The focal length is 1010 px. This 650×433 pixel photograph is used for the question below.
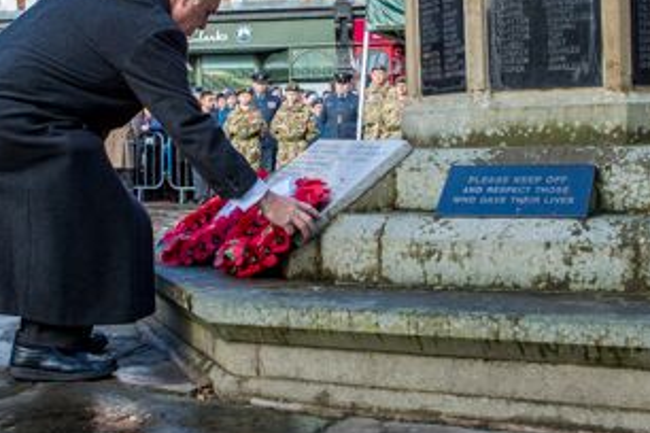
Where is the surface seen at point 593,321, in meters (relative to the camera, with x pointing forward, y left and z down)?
(3.28, -0.84, 0.32)

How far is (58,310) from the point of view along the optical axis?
3886 millimetres

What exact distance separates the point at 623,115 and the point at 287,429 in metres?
2.19

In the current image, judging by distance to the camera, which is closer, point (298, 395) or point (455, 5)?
point (298, 395)

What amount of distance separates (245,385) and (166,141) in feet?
50.0

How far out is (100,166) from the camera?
13.0 ft

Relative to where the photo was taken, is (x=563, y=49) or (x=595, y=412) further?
(x=563, y=49)

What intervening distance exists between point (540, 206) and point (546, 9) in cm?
112

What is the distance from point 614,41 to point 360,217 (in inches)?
55.9

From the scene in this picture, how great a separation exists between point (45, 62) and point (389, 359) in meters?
1.74

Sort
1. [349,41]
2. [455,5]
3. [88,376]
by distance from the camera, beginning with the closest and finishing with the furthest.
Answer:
[88,376], [455,5], [349,41]

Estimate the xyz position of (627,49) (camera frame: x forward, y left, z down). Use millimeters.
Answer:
(4629, -1374, -763)

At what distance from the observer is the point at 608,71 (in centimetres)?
463

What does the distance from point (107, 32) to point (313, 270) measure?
1.36 m

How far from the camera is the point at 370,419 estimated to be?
11.6 feet

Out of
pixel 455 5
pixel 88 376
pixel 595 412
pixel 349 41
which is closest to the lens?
pixel 595 412

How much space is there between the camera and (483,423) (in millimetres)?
3447

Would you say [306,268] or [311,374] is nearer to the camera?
[311,374]

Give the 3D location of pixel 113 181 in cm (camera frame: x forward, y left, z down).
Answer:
(403, 85, -14)

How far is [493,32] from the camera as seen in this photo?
16.0 feet

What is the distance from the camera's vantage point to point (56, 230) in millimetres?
3852

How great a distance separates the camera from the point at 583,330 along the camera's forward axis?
326 centimetres

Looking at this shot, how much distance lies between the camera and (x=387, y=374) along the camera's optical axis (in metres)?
3.60
